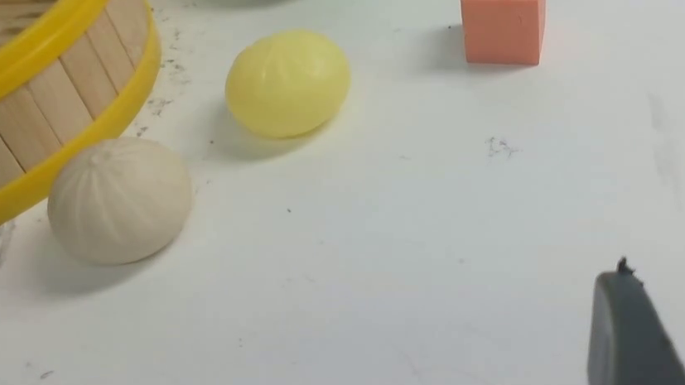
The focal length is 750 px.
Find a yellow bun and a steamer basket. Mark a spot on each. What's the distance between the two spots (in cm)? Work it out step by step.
Yellow bun: at (290, 73), depth ≈ 30.5 cm
Steamer basket: at (11, 69), depth ≈ 29.1 cm
Offset in the image plane ≈ 10.5 cm
Depth offset = 30.5 − 29.1 = 1.4 cm
Total distance = √(offset in the image plane² + depth offset²) = √(10.5² + 1.4²) = 10.6 cm
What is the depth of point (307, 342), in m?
0.25
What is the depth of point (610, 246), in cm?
25.9
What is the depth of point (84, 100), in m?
0.33
